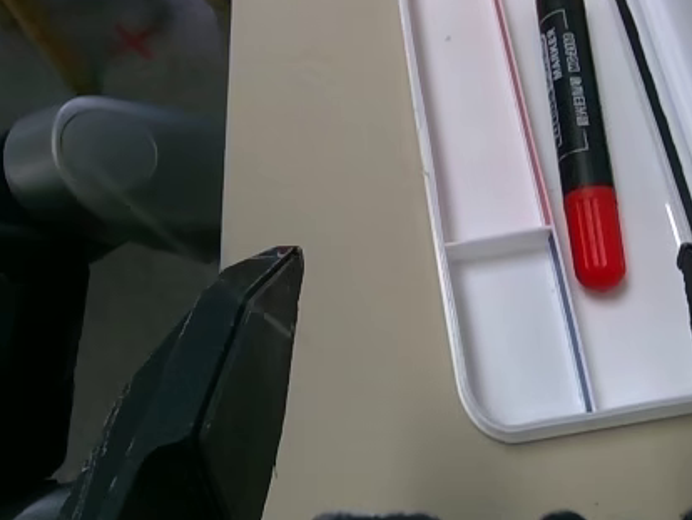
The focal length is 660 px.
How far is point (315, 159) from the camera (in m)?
0.250
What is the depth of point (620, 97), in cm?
24.3
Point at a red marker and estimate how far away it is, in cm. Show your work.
Position in the image: (587, 178)
Edges: (555, 136), (603, 129)
Size in the image = √((603 − 555)² + (136 − 129)²) = 49 px
True size ≈ 1.7 cm
Distance = focal length × true size ÷ size in the image = 660 × 1.7 ÷ 49 = 22.9 cm
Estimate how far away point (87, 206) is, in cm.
39.2
